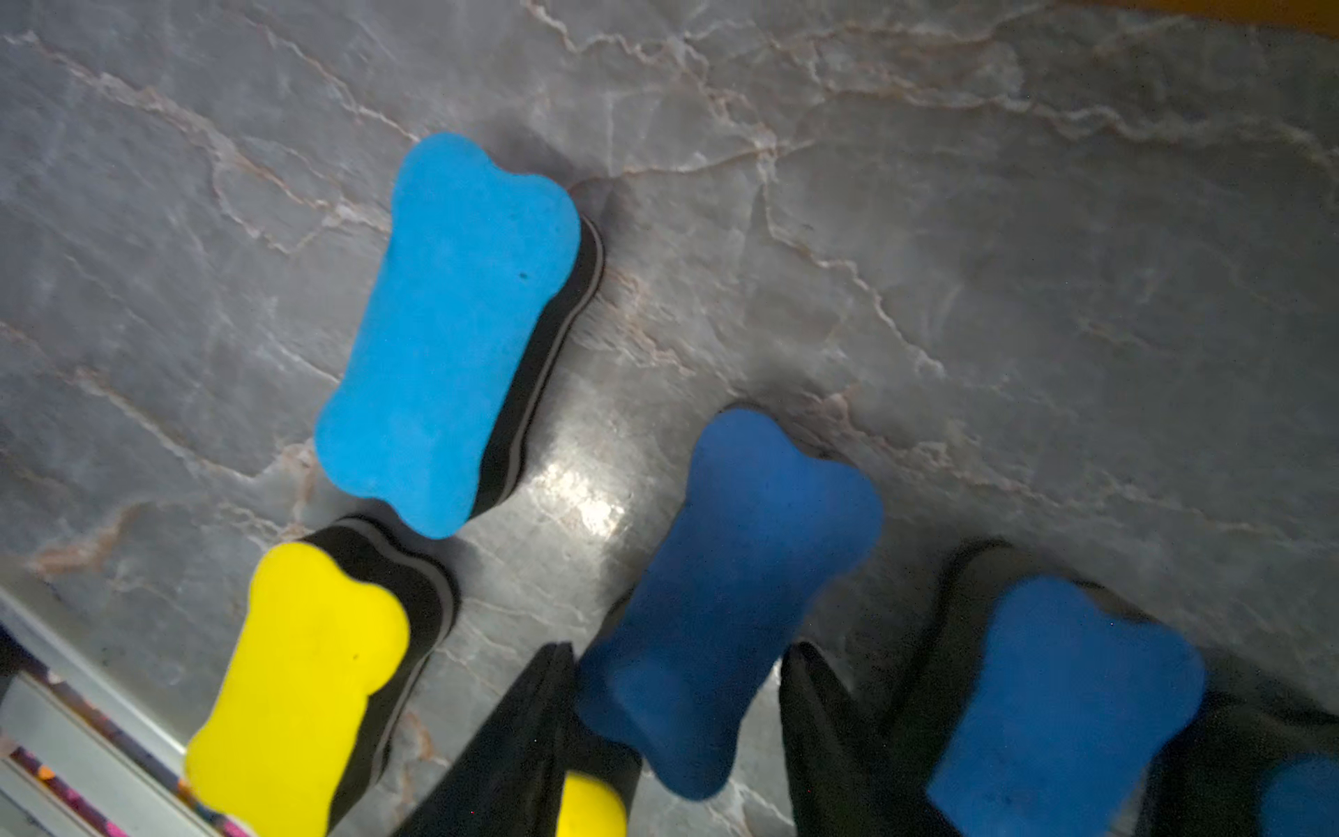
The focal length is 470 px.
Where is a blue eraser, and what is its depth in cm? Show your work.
Position in the image: (490, 266)
Edge pixels: (385, 501), (519, 175)
Size in the image = √((519 − 385)² + (501 − 175)²) = 352 px
Actual size ≈ 6.7 cm
Depth = focal length × actual size / size in the image = 470 × 6.7 / 352 = 8.9 cm
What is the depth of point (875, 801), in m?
0.060
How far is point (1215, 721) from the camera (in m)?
0.097
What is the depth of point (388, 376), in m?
0.095
